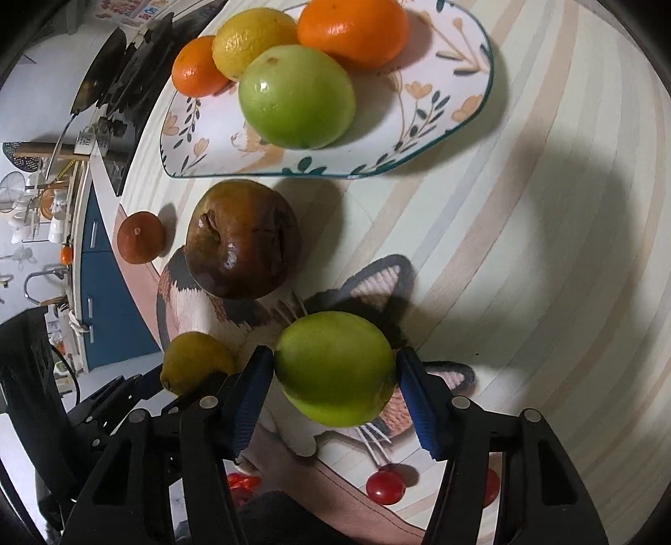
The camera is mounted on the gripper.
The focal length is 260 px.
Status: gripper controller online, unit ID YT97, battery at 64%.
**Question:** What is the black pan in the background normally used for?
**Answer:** Cooking or frying food

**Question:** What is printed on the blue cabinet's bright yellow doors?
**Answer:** The cabinet doors are blue, not yellow, and look plain.

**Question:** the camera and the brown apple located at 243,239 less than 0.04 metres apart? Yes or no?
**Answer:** no

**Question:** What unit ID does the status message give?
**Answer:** YT97

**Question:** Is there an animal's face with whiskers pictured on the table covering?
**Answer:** Yes, an animal face with whiskers is pictured there.

